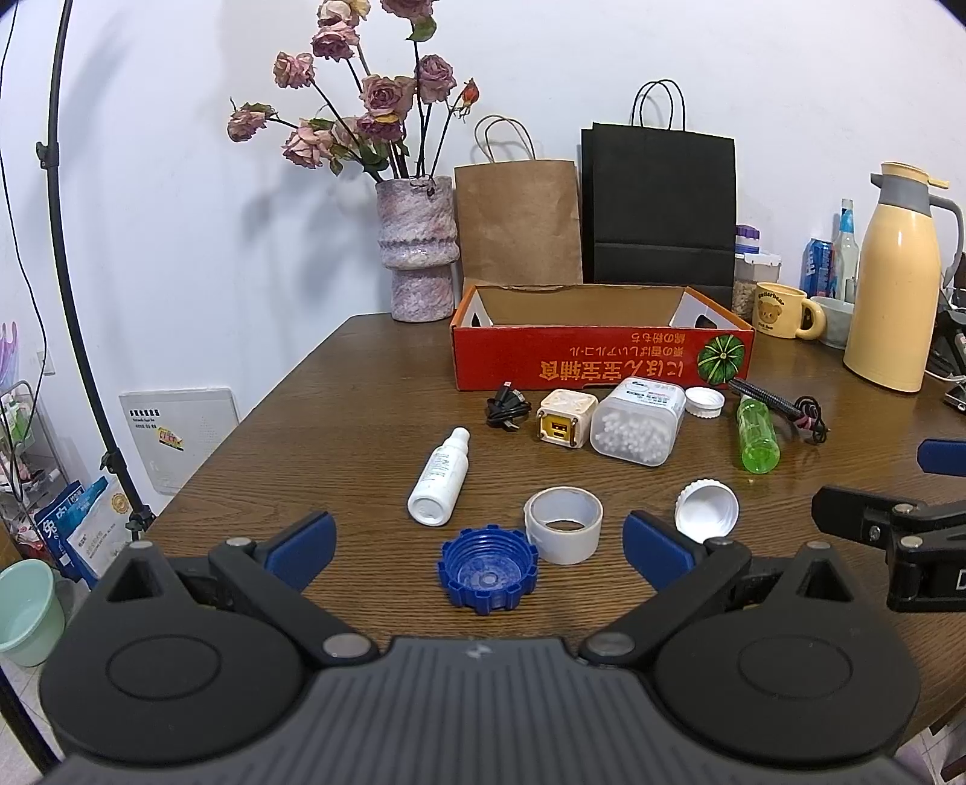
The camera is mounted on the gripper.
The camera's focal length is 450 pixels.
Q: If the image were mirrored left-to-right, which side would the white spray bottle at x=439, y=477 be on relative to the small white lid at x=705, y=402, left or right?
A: right
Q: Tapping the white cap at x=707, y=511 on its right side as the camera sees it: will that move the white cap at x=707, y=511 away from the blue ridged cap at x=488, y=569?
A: no
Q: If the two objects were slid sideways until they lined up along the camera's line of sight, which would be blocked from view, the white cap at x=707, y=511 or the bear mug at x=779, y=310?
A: the bear mug
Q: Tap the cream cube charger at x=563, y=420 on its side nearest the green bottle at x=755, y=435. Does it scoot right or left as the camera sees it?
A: left
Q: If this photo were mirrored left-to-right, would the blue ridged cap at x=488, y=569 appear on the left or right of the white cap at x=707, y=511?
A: right
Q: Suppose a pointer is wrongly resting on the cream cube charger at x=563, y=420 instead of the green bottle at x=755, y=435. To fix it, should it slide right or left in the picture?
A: right
